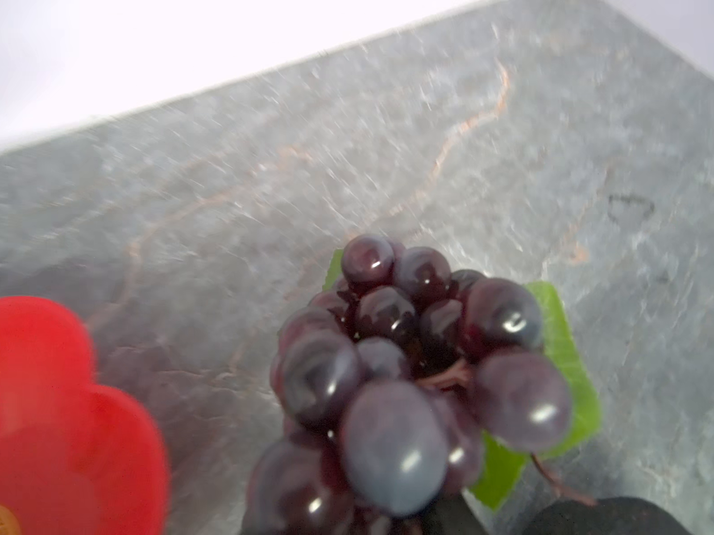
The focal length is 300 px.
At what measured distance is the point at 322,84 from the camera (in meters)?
0.310

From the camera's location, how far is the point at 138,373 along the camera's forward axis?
193mm

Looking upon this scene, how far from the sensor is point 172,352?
199 mm

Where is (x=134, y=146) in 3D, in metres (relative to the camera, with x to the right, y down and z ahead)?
(-0.200, -0.102, 0.266)

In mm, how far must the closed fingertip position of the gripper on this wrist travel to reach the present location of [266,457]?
35

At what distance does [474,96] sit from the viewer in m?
0.313

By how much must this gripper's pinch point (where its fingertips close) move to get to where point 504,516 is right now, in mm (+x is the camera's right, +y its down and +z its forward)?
(86, 83, 79)

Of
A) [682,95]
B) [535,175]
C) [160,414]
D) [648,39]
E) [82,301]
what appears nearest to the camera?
[160,414]

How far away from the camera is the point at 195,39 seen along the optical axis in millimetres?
283

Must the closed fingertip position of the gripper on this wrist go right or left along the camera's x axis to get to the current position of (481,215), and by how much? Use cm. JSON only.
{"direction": "right", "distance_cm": 10.7}

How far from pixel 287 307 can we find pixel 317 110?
19.0 centimetres

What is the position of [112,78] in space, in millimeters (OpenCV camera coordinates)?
(-226, -164, 273)

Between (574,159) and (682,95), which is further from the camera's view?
(682,95)

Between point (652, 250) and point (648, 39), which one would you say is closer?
point (652, 250)

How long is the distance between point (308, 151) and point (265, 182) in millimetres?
48

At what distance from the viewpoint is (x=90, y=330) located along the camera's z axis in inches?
7.95

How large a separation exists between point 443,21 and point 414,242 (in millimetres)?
296

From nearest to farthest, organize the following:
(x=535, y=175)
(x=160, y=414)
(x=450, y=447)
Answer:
(x=450, y=447) < (x=160, y=414) < (x=535, y=175)

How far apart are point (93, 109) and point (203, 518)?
0.331m

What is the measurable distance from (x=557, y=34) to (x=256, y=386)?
0.487 metres

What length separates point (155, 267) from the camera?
0.728 ft

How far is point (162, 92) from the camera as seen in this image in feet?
0.964

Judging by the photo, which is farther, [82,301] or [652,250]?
[652,250]

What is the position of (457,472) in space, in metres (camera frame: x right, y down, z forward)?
(0.020, 0.039, 0.061)

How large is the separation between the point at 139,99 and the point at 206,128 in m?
0.077

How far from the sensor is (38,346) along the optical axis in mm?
161

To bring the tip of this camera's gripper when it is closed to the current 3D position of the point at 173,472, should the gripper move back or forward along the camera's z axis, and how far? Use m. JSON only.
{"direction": "forward", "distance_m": 0.079}
